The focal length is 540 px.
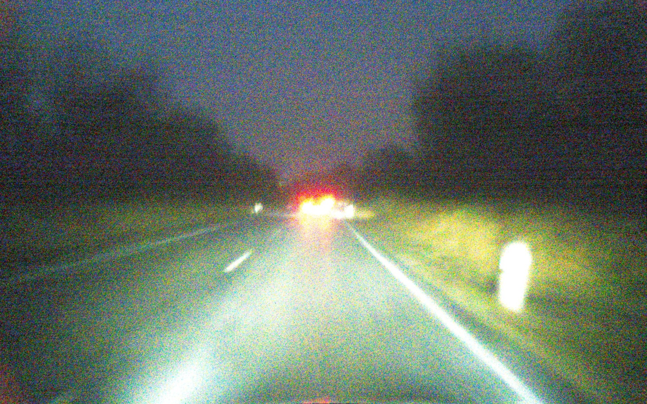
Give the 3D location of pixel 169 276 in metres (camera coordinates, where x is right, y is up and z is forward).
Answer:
(-3.10, -1.45, 10.59)

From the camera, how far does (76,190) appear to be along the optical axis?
1039 inches

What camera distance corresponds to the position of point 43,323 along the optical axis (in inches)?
259

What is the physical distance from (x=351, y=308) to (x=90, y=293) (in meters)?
4.43

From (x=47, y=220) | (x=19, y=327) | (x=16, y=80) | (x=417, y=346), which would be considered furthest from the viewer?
(x=16, y=80)

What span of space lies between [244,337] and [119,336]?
1422mm

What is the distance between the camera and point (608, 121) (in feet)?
40.2

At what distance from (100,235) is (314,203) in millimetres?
19141

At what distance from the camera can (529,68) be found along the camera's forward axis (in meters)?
18.0

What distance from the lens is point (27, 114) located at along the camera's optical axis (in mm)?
27029

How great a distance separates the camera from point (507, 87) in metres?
20.7

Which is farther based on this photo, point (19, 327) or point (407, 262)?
point (407, 262)

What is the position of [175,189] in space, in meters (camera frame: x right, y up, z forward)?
(-12.12, 0.74, 43.07)

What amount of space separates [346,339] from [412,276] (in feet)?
16.4

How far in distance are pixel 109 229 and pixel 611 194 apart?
20594 millimetres

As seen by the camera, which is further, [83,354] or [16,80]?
[16,80]

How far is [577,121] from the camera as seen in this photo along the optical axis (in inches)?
524

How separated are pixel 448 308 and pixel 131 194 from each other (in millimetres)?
28735

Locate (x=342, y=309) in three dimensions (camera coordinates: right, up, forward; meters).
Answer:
(0.20, -1.47, 7.56)

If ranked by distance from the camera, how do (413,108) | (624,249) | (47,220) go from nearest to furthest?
1. (624,249)
2. (47,220)
3. (413,108)

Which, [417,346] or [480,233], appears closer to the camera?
[417,346]

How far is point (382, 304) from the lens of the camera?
27.1 ft

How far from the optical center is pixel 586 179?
43.6ft
